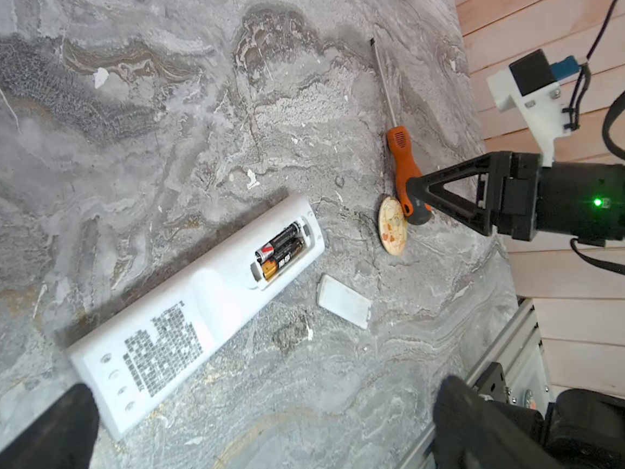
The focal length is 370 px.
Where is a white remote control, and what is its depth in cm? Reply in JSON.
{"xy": [143, 352], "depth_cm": 18.8}
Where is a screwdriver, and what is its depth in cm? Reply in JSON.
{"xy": [417, 212], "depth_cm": 38.5}
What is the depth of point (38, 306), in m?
0.18
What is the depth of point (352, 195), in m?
0.35
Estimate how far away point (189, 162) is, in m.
0.24
